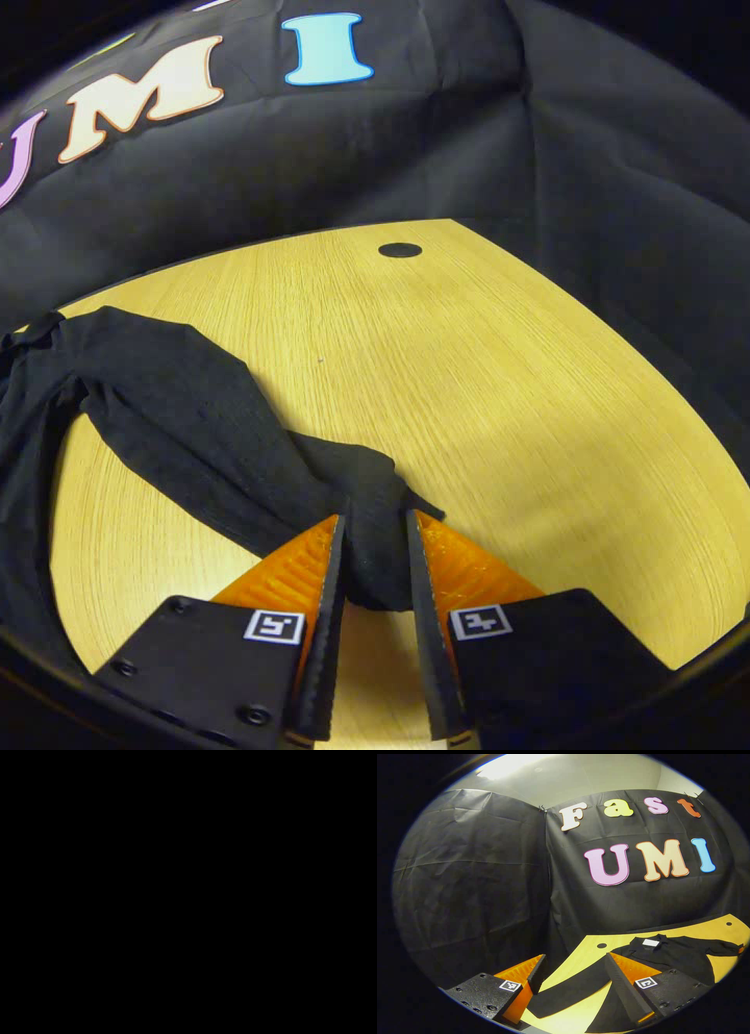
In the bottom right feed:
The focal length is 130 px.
Q1. is pixel (x=622, y=897) further away than 380 mm from cam
Yes or no?
A1. yes

Q2. I want to know how far pixel (x=560, y=864) is from the camera.
A2. 976 mm

Q3. In this picture, how far from the camera is pixel (x=640, y=818)?
A3. 595 mm

Q4. Give me the depth of pixel (x=511, y=811).
A4. 697 mm

Q5. Which one is less deep in the scene, pixel (x=603, y=888) or pixel (x=546, y=811)?
A5. pixel (x=603, y=888)

Q6. What's the z-distance of pixel (x=634, y=884) from the camera?
A6. 679 mm

Q7. Give the 3D distance separating pixel (x=622, y=897) and pixel (x=603, y=888).
A7. 151 mm

